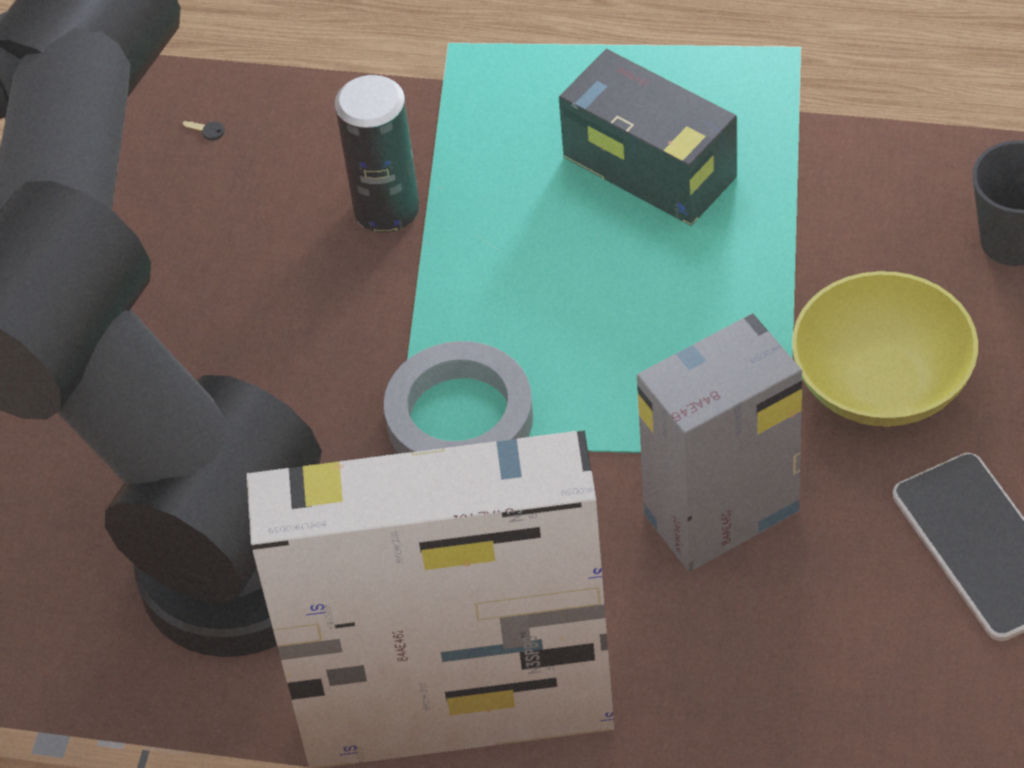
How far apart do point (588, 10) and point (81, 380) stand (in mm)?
1470

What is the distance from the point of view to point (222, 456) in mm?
1915

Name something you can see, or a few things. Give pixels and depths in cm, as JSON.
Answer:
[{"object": "key", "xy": [207, 129], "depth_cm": 231.3}]

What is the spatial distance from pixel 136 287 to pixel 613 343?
1.412 feet

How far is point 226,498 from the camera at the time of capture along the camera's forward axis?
190.3 cm

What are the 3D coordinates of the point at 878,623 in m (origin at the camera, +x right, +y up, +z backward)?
(0.259, -0.169, -1.990)

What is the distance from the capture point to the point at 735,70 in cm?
231.4

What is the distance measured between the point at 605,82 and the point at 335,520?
61.0 centimetres

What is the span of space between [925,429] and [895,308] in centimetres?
10.2

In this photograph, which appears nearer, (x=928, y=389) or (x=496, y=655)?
(x=496, y=655)

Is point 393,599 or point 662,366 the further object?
point 662,366

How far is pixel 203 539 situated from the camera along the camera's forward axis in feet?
6.211

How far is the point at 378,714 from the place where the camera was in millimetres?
1901

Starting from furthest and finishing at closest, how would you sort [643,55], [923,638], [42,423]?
[643,55] → [42,423] → [923,638]

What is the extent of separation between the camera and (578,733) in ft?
6.401

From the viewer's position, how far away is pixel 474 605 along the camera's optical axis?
5.927 feet

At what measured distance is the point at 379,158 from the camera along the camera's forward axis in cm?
216.1

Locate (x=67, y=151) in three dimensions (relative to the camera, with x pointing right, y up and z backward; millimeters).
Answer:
(-304, 159, -1922)
